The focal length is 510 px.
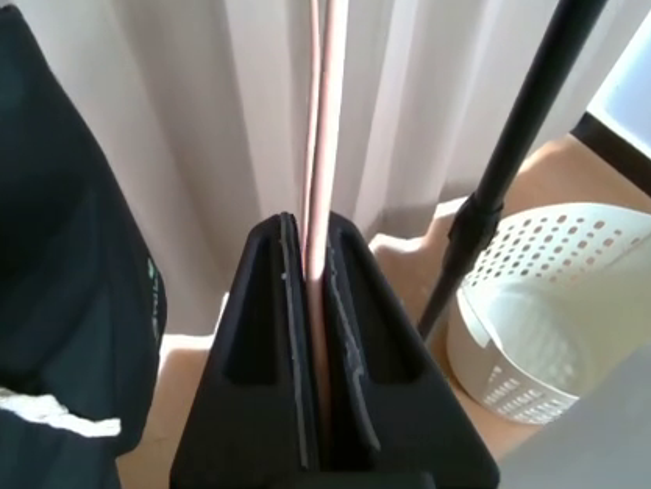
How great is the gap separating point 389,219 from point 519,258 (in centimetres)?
30.6

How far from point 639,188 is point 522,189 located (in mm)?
293

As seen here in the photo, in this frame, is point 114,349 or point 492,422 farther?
point 492,422

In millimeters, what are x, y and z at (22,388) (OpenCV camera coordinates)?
(-166, 79, 259)

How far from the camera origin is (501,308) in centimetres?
124.3

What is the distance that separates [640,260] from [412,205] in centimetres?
47.6

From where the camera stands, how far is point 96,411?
12.71 inches

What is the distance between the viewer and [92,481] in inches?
13.48

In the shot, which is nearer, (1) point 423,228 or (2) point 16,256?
(2) point 16,256

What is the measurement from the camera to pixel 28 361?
0.26 meters

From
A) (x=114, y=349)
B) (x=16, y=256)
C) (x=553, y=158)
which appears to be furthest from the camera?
(x=553, y=158)

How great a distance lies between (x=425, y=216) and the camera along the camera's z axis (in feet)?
4.42

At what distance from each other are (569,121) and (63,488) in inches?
57.90

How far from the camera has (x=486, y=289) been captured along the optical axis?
123.4cm

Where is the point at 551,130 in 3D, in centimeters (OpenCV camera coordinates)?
(59.1, -30.2, 143.2)

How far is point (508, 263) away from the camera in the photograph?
1192 mm

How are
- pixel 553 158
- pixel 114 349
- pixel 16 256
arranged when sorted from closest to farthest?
pixel 16 256 → pixel 114 349 → pixel 553 158

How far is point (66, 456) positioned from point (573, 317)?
116.5cm

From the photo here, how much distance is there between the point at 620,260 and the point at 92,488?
108.5 centimetres

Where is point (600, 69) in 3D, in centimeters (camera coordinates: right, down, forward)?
(64.6, -41.6, 130.1)

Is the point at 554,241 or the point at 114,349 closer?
the point at 114,349

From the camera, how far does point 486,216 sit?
15.62 inches

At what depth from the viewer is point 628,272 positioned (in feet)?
3.64
